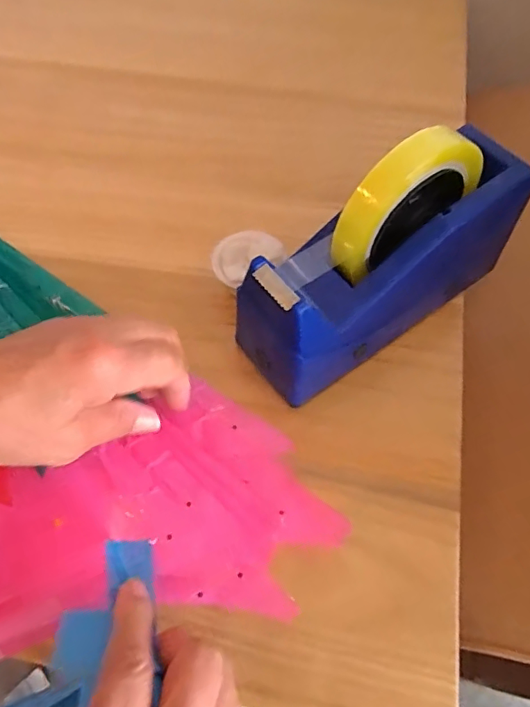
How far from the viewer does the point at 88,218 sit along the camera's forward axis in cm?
45.0

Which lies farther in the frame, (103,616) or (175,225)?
(175,225)

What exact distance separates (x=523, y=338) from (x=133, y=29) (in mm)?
523

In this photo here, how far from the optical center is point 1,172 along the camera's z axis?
1.577ft

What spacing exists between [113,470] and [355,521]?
148 millimetres

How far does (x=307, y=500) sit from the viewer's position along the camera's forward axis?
308 millimetres

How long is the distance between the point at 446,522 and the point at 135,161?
40.0 centimetres

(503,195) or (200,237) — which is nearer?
(503,195)

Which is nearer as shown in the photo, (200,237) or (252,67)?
(200,237)

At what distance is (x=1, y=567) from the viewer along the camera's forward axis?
0.967ft

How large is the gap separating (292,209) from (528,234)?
0.714ft

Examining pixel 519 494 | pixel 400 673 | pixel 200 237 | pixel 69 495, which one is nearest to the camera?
pixel 400 673

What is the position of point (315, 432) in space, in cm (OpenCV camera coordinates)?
(3.4, 5.3, 34.2)

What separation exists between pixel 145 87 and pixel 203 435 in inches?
15.59

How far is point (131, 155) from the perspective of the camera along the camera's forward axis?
19.17 inches

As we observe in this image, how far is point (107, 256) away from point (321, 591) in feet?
0.979

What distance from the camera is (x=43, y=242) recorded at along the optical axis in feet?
1.420

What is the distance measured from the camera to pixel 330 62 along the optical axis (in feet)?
1.864

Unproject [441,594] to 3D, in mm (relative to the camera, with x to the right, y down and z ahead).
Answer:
(99, 135, 288)

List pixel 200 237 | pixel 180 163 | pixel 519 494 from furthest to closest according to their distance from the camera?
1. pixel 180 163
2. pixel 200 237
3. pixel 519 494

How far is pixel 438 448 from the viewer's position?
0.340 meters

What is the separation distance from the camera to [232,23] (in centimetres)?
58.8

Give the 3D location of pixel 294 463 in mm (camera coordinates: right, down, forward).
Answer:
(19, 71, 332)
